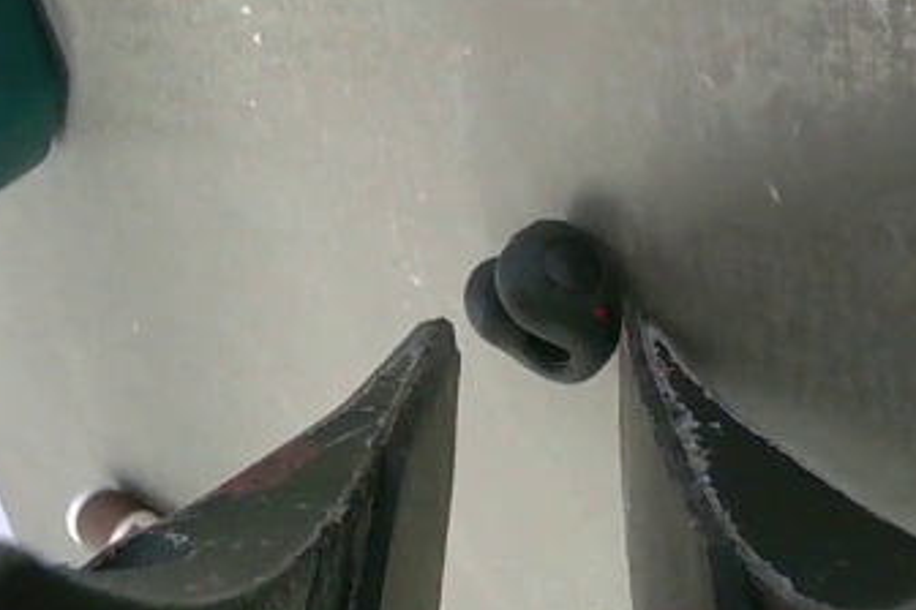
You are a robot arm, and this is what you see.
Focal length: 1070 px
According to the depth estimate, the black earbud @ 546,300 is 14.3 centimeters from the camera.
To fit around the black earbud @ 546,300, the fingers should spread 2.0 centimeters.
